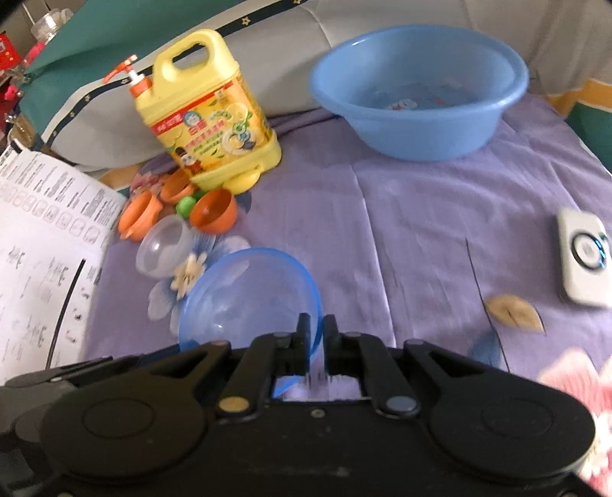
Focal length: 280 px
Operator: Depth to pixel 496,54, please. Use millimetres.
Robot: 240
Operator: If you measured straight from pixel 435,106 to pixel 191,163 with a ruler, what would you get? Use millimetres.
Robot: 359
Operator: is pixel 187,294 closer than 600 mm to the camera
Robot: Yes
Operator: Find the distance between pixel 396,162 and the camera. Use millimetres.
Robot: 313
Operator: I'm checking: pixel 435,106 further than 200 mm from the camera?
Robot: Yes
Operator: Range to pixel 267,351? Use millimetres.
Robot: 84
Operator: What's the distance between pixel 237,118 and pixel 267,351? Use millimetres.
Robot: 322
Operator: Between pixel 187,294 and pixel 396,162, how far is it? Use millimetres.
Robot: 295
